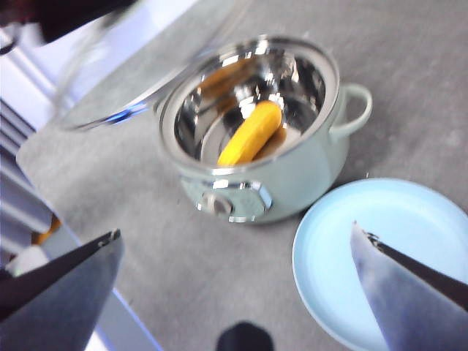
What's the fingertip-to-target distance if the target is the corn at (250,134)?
The distance separating the corn at (250,134) from the fingertips is 12.6 inches.
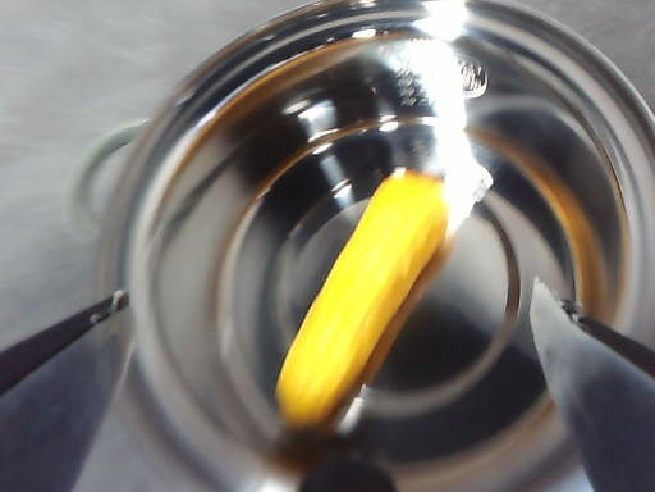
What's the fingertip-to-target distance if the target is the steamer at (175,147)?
The distance separating the steamer at (175,147) from the fingertips is 7.3 inches.
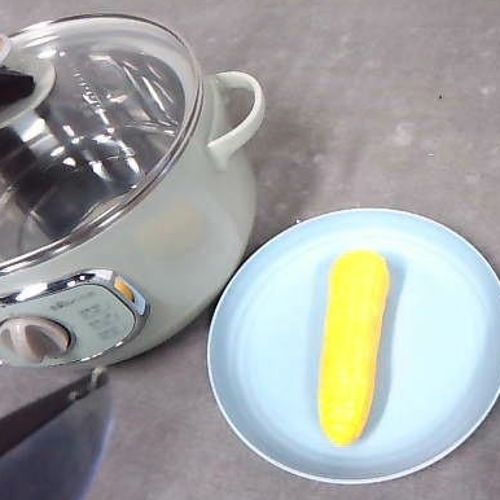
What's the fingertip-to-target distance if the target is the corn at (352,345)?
The distance separating the corn at (352,345) from the fingertips is 9.2 inches.
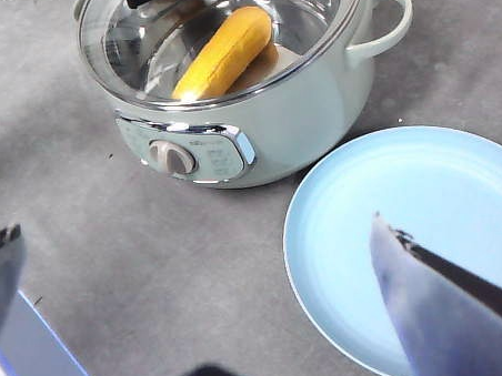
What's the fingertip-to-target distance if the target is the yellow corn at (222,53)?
The distance separating the yellow corn at (222,53) from the fingertips is 12.7 inches.
